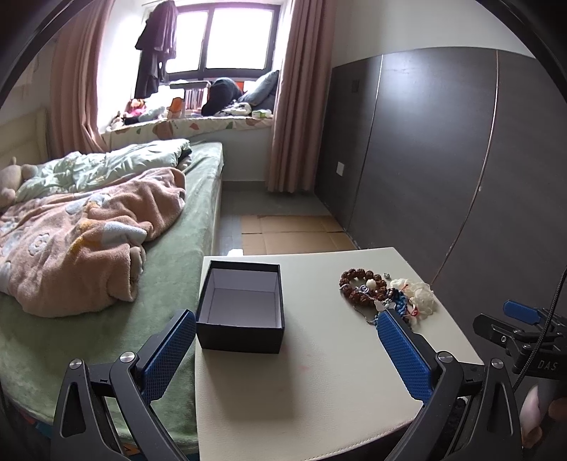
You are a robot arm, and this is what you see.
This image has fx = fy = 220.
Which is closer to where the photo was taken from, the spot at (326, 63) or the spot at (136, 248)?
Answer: the spot at (136, 248)
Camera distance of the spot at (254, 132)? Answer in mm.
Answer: 1551 mm
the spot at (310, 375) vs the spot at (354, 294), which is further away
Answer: the spot at (354, 294)
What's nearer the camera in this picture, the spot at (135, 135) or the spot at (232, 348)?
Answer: the spot at (232, 348)
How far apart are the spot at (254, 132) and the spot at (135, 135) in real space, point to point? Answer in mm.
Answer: 1006 mm
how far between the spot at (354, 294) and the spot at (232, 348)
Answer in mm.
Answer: 206 mm
